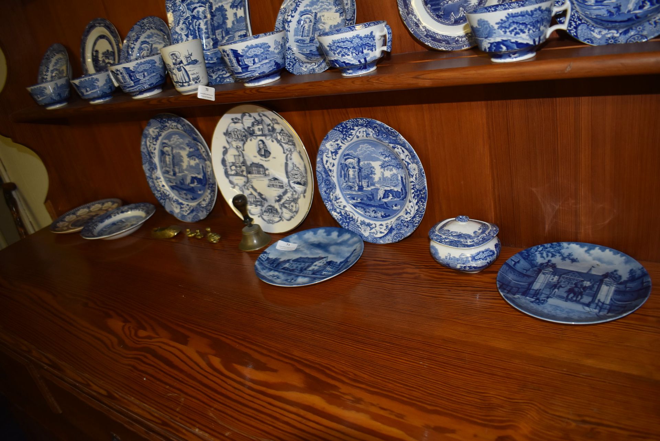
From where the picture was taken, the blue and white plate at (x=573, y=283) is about 1.22 m away.
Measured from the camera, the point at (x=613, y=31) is 1.06 m away.
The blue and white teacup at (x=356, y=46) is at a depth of 1.15 m.
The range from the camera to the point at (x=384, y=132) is 1.37 m.
